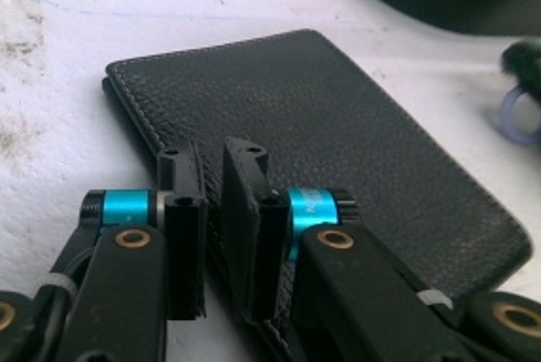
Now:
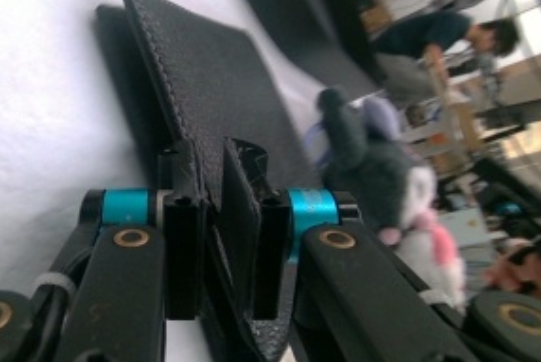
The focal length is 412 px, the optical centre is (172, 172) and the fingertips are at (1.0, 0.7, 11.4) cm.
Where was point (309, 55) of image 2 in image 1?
[492, 16]
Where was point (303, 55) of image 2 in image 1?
[484, 19]
